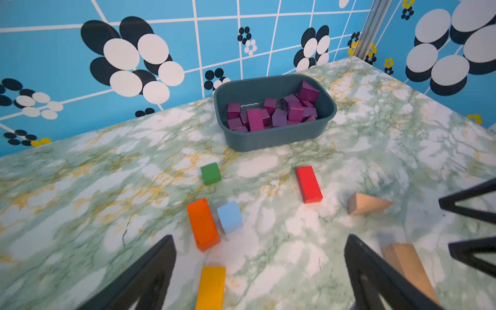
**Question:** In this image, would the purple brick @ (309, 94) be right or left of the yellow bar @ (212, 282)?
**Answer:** Right.

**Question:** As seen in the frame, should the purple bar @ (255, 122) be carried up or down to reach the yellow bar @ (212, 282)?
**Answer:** Down.

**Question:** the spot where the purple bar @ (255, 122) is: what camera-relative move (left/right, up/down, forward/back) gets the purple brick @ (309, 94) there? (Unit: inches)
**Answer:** 4.9 inches left, 2.7 inches down, 2.2 inches back.

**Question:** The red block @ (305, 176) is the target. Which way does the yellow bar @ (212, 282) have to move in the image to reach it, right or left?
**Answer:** Right.

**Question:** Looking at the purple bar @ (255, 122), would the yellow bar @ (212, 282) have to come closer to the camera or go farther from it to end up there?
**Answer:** Farther.

